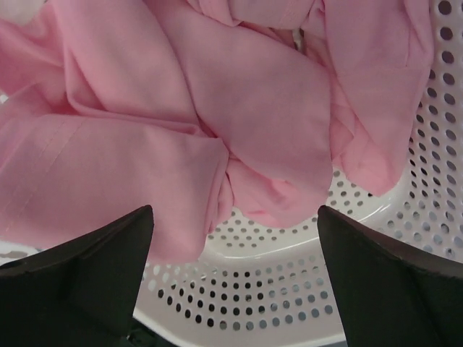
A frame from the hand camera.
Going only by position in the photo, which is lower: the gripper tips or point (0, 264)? point (0, 264)
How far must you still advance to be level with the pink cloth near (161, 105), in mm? 52 mm
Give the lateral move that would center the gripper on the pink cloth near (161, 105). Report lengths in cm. left 4.1 cm
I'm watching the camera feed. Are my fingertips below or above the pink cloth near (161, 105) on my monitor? below
